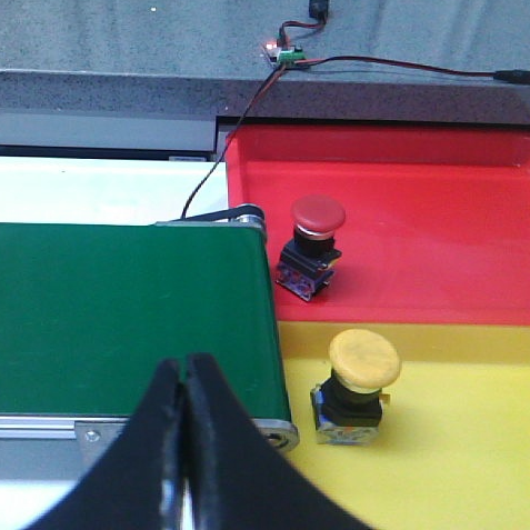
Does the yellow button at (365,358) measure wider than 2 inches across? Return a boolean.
False
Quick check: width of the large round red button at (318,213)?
Somewhere near 1.4 inches.
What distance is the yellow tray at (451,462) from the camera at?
It's 13.0 inches away.
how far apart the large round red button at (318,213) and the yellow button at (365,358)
Around 4.8 inches, point to point.
